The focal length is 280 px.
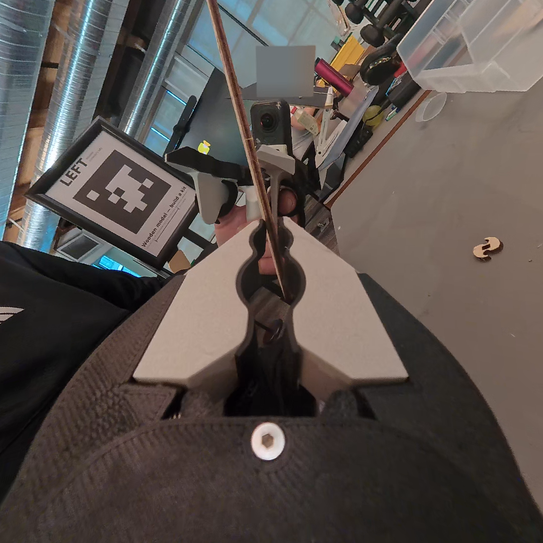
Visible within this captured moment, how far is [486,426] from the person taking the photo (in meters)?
0.059

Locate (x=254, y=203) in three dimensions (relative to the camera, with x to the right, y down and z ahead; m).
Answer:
(-0.016, -0.069, 0.270)

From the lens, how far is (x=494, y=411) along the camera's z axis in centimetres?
15.9

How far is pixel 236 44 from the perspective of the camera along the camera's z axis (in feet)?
13.356

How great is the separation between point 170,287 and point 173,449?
4.9 centimetres

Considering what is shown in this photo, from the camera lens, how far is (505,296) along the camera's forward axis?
183mm

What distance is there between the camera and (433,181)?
1.036 ft

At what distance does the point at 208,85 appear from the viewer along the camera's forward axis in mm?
3212

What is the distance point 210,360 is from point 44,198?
725 mm

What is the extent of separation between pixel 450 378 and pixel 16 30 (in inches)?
128.19

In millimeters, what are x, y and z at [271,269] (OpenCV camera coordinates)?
(0, -5, 280)

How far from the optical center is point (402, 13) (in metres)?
0.826

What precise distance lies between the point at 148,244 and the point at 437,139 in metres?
0.606

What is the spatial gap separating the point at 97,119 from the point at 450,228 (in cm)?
76.5

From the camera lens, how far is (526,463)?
0.138m

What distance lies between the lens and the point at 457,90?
0.320 m

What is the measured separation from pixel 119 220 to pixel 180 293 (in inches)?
25.82

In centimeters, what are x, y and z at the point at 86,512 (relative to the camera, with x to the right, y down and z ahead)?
(-2.7, 3.5, 4.5)
